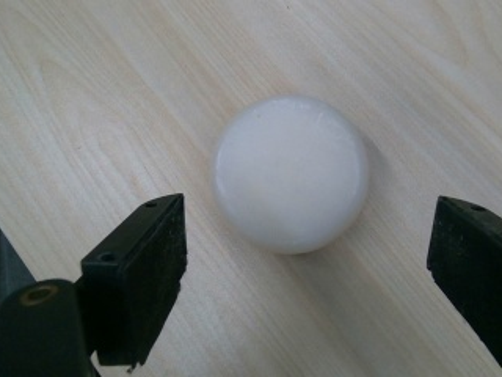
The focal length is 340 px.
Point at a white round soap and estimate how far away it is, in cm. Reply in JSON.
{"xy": [292, 175], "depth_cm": 13.1}
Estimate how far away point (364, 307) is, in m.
0.159
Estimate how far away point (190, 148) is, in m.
0.171
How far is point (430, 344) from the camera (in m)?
0.156
